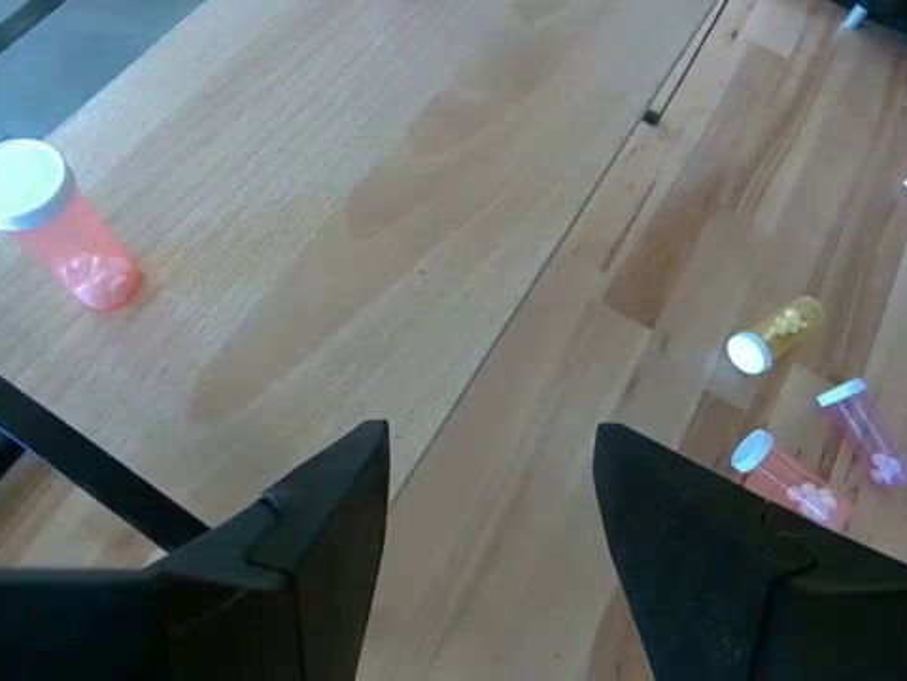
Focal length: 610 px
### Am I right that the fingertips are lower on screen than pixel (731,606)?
No

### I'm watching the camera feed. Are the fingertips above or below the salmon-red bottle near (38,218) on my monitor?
Below

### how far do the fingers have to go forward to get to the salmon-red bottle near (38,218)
70 mm

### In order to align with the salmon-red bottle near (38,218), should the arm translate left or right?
Left

